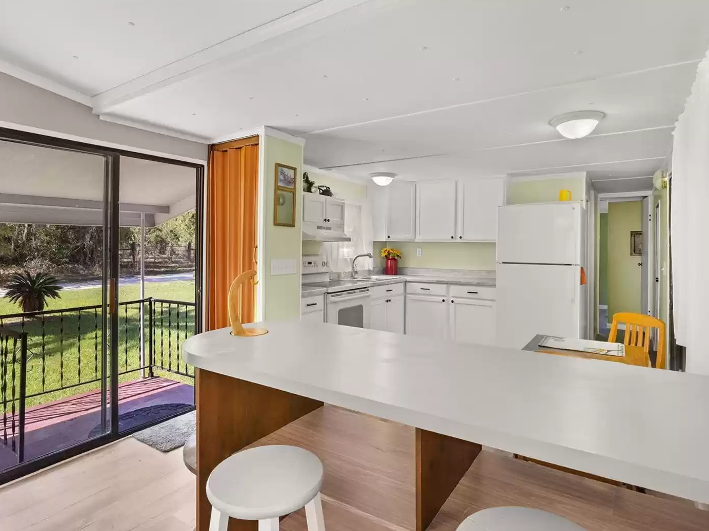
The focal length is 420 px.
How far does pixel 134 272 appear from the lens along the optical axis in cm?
327

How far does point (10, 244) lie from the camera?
2503 mm

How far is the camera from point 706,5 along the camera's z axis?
152cm

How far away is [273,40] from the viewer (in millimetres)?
1882

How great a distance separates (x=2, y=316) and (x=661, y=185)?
5361 mm

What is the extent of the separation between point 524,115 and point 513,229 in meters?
1.96

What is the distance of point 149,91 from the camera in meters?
2.43

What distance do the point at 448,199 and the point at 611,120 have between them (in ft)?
8.72

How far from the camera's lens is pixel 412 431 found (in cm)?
158

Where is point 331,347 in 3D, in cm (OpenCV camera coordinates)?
(-8, 29, 147)

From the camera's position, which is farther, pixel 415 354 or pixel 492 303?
pixel 492 303

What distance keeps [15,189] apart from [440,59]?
8.34 feet

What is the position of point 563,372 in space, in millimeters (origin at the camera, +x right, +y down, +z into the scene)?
(586, 300, 1183)

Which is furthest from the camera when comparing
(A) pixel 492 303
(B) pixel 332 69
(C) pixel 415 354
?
(A) pixel 492 303

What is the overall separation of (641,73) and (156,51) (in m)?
2.41

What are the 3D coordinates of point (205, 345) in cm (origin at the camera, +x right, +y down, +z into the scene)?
(-53, 29, 153)

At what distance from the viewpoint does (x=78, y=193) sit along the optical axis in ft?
9.40

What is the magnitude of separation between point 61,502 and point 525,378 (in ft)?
8.10

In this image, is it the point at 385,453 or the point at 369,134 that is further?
the point at 369,134

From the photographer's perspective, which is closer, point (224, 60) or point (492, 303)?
point (224, 60)

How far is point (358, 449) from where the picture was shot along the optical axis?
1502mm

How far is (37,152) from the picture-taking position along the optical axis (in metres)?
2.66

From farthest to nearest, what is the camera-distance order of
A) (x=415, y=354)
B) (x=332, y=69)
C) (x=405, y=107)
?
(x=405, y=107) > (x=332, y=69) > (x=415, y=354)
